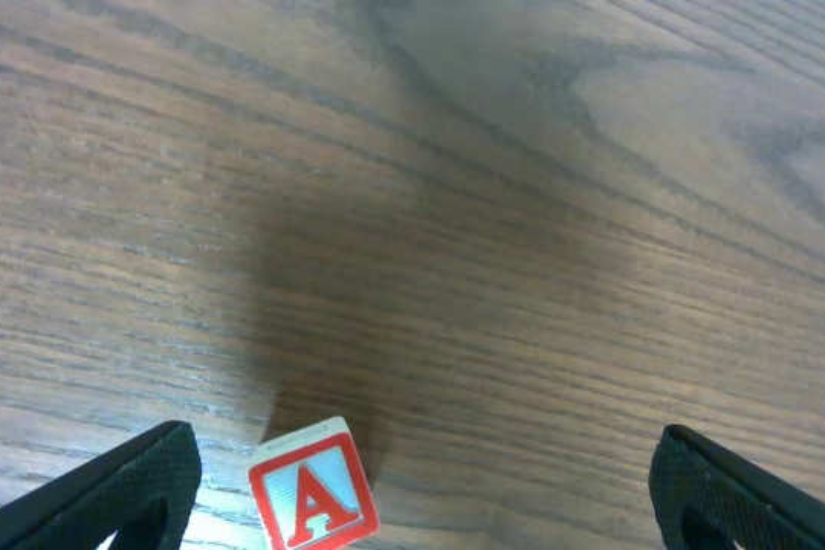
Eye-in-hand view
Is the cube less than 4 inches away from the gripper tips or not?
yes
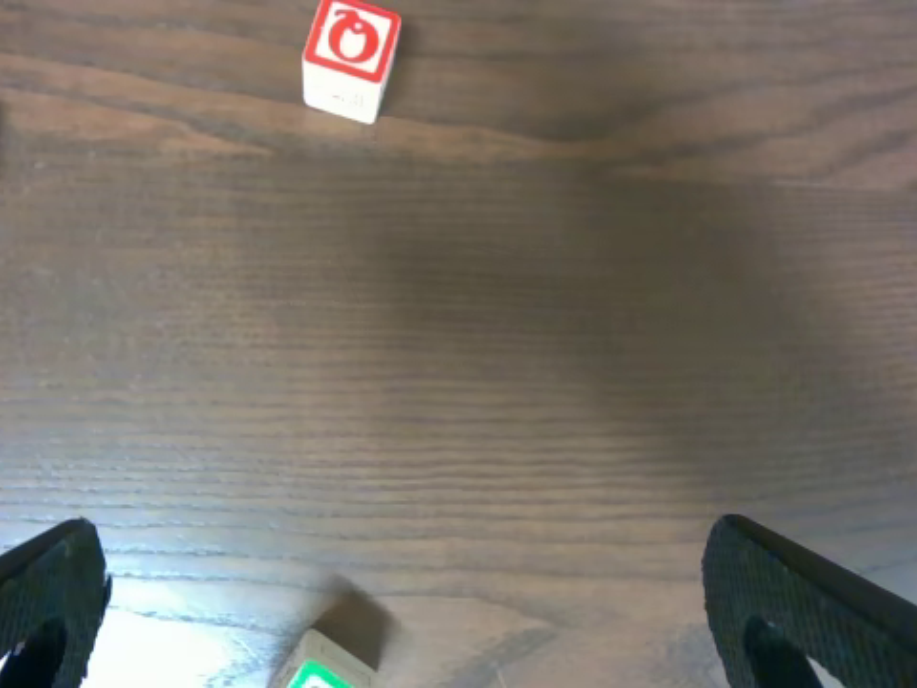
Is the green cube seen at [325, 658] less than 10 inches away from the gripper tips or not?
yes
